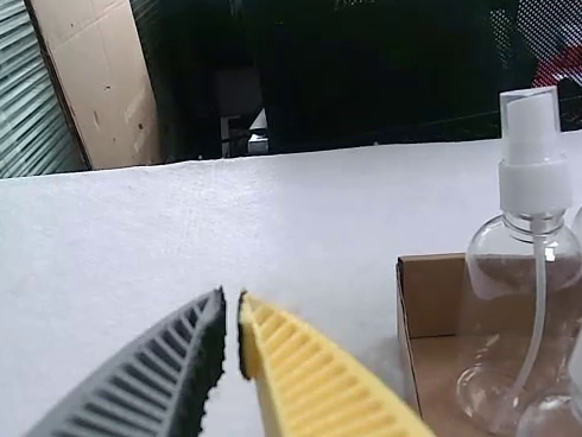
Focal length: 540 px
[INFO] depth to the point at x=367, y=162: 487 mm.
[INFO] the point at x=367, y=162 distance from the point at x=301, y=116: 200 mm.
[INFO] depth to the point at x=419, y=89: 627 mm.
